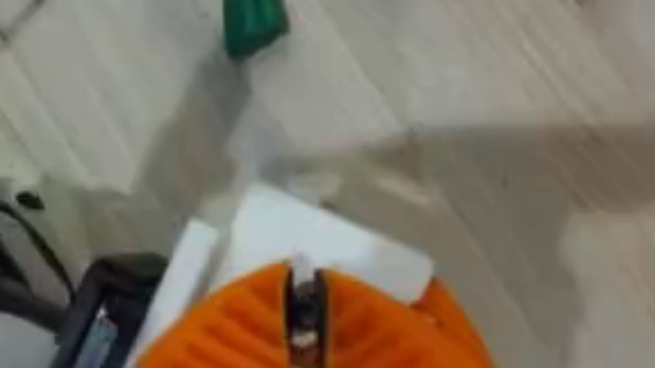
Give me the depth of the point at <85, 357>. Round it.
0.20 m
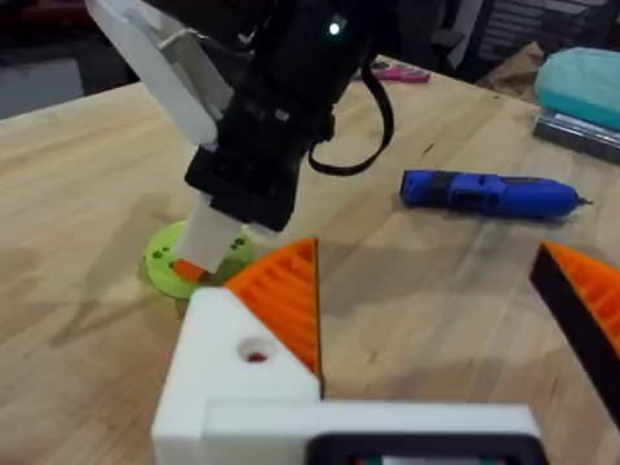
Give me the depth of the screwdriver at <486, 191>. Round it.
0.52 m
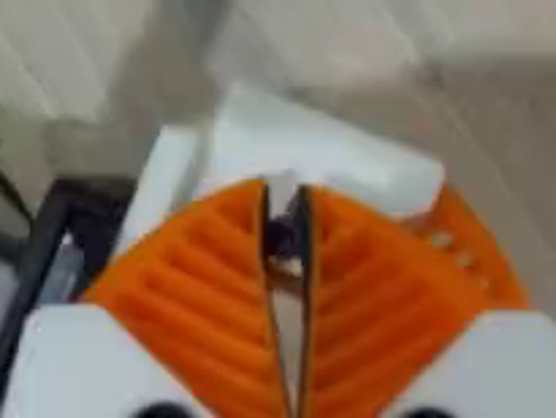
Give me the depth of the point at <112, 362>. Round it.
0.15 m
